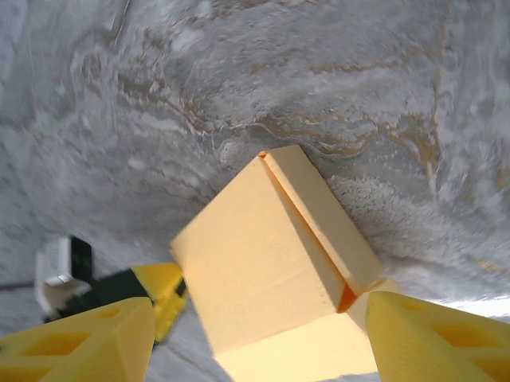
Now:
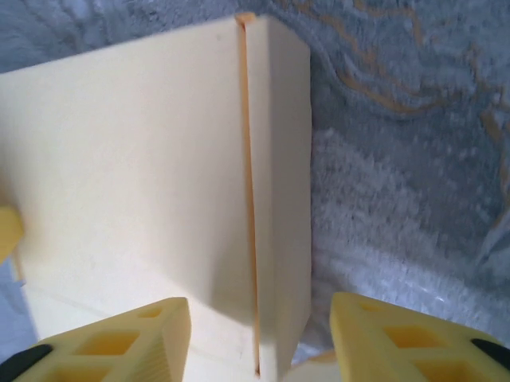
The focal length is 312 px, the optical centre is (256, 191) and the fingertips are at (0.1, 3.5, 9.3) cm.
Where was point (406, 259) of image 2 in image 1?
[405, 218]
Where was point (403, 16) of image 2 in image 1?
[331, 115]
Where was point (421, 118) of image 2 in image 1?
[366, 150]
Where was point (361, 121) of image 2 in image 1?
[343, 165]
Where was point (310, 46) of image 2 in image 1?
[301, 146]
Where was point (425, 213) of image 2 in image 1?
[397, 190]
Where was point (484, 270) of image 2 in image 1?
[441, 202]
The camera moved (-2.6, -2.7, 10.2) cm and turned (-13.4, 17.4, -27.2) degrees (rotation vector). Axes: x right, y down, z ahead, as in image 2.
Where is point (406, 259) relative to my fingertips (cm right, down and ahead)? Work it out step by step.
Same point in image 1: (405, 218)
Lens distortion: small
Without the rotation = (405, 218) rotated by (13.4, -17.4, 27.2) degrees = (293, 186)
Parallax in x = 293 − 406 = -113 px
Pixels from centre = 293 − 256 = 37 px
Depth = (focal length × move right − pixels from centre × move ahead) / parallax = (312 × (-2.6) − 37 × 10.2) / (-113) = (-811.2 − 377.4) / (-113) = -1188.6 / (-113) = 10.5 cm
Right of the camera = (x − centre x) × depth / focal length = (406 − 256) × 10.5 / 312 = 5.0 cm
Down from the camera = (y − centre y) × depth / focal length = (259 − 191) × 10.5 / 312 = 2.3 cm
Offset = (right, down, depth) − fingertips = (5.0, 2.3, 10.5) − (0.1, 3.5, 9.3) = (4.9, -1.2, 1.2) cm
If I closed now, would that point be between the fingertips? no
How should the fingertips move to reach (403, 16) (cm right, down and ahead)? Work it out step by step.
Same point in image 1: (331, 115)
Lens distortion: small
Without the rotation = (331, 115) rotated by (13.4, -17.4, 27.2) degrees = (285, 62)
Parallax in x = 285 − 403 = -118 px
Pixels from centre = 285 − 256 = 29 px
Depth = (focal length × move right − pixels from centre × move ahead) / parallax = (312 × (-2.6) − 29 × 10.2) / (-118) = (-811.2 − 295.8) / (-118) = -1107 / (-118) = 9.4 cm
Right of the camera = (x − centre x) × depth / focal length = (403 − 256) × 9.4 / 312 = 4.4 cm
Down from the camera = (y − centre y) × depth / focal length = (16 − 191) × 9.4 / 312 = -5.3 cm
Offset = (right, down, depth) − fingertips = (4.4, -5.3, 9.4) − (0.1, 3.5, 9.3) = (4.3, -8.8, 0.1) cm
If I closed now, would that point be between the fingertips? no
